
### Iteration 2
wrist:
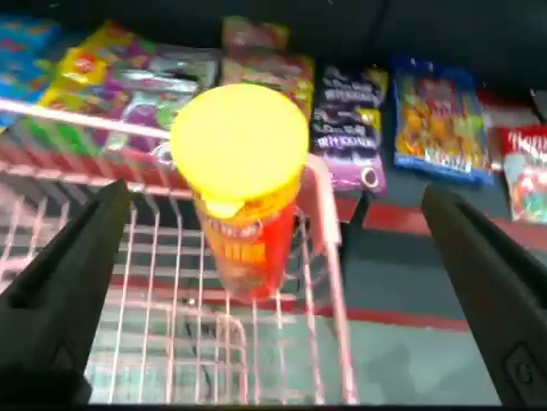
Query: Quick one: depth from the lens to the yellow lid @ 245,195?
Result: Close to 18.6 centimetres.
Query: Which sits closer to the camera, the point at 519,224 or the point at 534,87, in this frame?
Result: The point at 519,224 is closer to the camera.
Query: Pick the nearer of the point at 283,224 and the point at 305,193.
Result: It looks like the point at 283,224 is nearer.
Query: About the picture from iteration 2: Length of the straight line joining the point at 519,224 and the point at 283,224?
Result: I get 52.1 centimetres.

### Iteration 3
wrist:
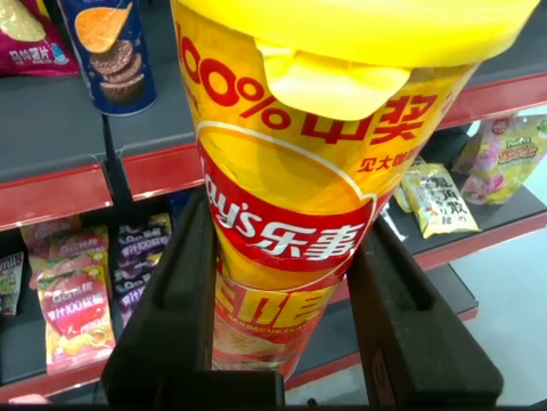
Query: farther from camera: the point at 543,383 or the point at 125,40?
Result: It would be the point at 543,383.
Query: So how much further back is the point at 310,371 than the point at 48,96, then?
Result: Something like 63.6 centimetres.
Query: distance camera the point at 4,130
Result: Maybe 33.7 centimetres.

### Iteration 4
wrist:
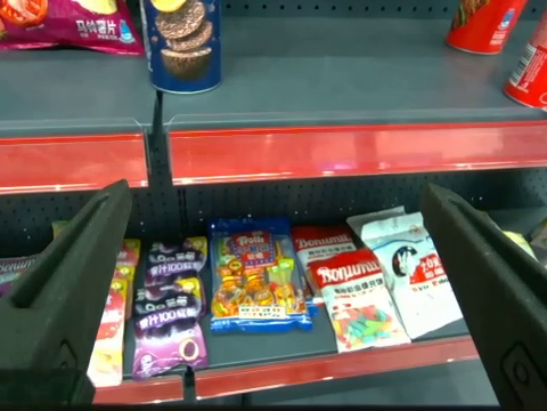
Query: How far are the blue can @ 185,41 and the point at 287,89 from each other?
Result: Around 9.7 centimetres.
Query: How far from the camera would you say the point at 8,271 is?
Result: 63.9 centimetres or so.
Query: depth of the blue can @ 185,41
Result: Somewhere near 29.3 centimetres.
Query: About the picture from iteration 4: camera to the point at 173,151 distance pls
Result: Close to 27.3 centimetres.
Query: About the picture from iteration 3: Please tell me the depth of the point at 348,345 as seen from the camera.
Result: About 106.2 centimetres.
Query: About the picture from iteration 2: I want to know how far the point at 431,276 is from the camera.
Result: 99.6 centimetres, roughly.
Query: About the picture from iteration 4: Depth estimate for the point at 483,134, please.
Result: Somewhere near 32.3 centimetres.
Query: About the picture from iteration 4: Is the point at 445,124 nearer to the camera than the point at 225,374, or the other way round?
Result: Closer: the point at 445,124
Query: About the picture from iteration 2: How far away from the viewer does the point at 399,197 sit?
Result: Estimated at 57.0 centimetres.
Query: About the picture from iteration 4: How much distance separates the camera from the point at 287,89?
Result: 33.7 centimetres.
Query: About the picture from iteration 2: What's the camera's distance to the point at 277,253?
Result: The depth is 26.6 centimetres.
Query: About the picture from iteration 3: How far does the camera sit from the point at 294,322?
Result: It's about 11.3 centimetres away.
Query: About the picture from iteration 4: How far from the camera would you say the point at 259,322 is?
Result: 58.2 centimetres from the camera.
